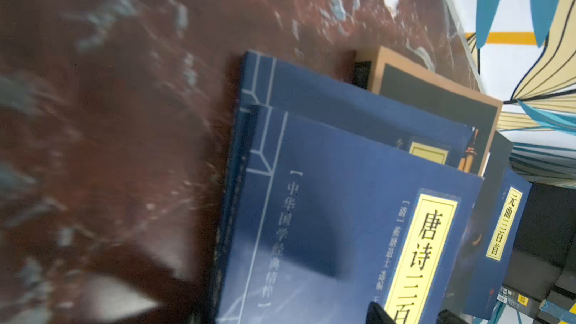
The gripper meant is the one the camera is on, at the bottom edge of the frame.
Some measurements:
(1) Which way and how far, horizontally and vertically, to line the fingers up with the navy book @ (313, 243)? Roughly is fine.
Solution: 1cm right; 3cm up.
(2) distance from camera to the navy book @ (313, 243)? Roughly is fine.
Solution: 9cm.
